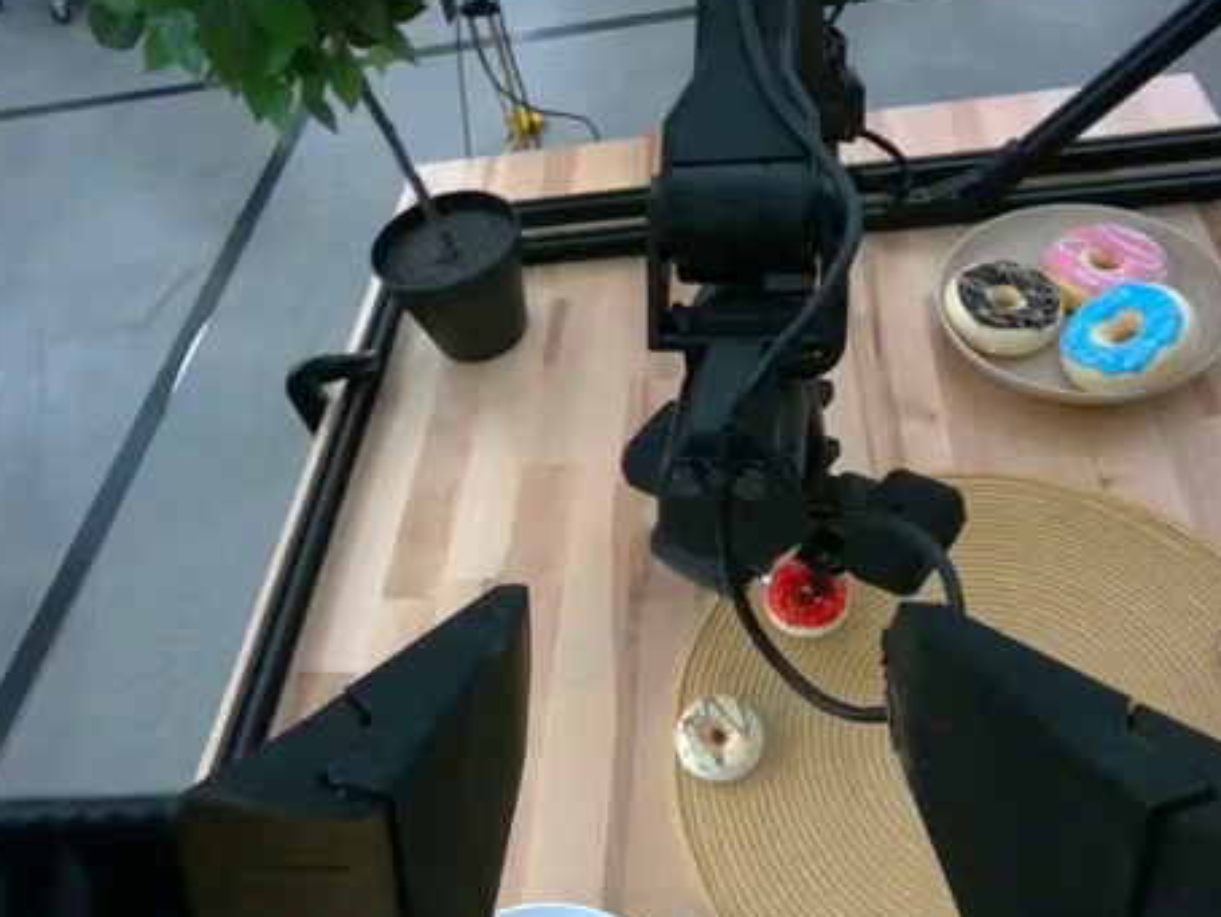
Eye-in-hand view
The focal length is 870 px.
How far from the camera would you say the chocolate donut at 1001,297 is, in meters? 0.625 meters
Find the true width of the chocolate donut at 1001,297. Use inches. 3.1 inches
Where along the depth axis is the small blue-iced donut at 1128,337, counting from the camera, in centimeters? 57.4 centimeters
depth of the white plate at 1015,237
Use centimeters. 66.4 centimeters
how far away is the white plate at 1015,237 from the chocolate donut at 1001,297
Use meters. 0.072 meters
